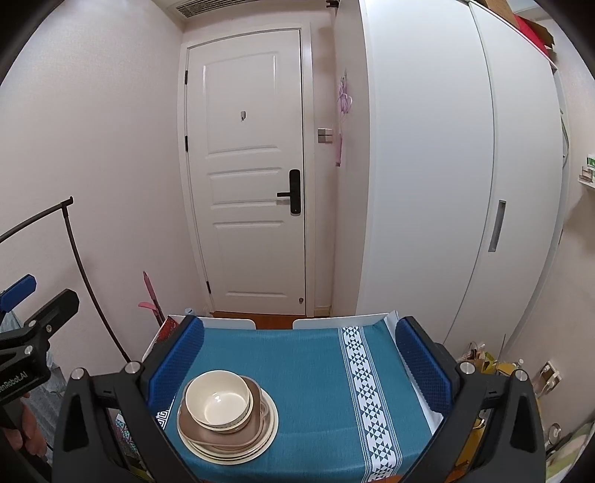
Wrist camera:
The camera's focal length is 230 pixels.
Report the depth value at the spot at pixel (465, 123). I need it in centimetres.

48

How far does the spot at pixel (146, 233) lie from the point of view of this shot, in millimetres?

969

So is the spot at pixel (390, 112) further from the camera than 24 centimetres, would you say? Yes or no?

yes

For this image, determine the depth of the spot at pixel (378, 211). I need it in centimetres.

64

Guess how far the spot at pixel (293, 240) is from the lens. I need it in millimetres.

1466

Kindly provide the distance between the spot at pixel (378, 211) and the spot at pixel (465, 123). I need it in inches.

17

